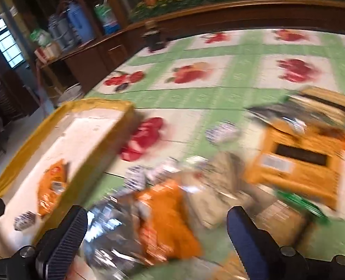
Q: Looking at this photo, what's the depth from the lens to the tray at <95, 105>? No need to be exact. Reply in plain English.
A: The distance from the camera to the tray at <95, 105> is 36cm.
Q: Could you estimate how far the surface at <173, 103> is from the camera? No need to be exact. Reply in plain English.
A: The z-distance from the camera to the surface at <173, 103> is 34cm.
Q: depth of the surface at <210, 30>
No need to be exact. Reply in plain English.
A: The surface at <210, 30> lies at roughly 111cm from the camera.
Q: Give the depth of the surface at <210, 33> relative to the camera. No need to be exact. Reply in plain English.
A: In this image, the depth of the surface at <210, 33> is roughly 56cm.
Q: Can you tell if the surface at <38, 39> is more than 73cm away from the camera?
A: Yes
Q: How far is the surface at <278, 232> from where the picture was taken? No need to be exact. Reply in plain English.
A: The depth of the surface at <278, 232> is 13cm.
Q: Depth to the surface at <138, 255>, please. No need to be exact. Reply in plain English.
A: The estimated depth of the surface at <138, 255> from the camera is 15cm.
